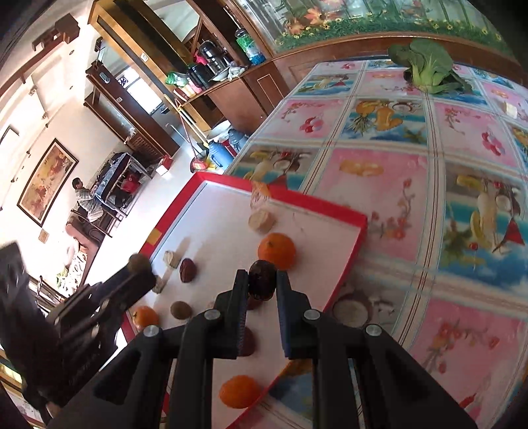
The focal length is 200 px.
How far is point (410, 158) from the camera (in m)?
0.173
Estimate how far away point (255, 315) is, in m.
0.167
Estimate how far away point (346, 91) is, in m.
0.307
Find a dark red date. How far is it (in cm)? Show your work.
Pixel: (262, 279)
Endpoints: (261, 301), (263, 260)
Size in pixels = sqrt((263 - 261)^2 + (301 - 260)^2) = 41 px
Real size ≈ 2.6 cm
Distance from the camera = focal length * real size / size in pixels = 200 * 2.6 / 41 = 12.7 cm
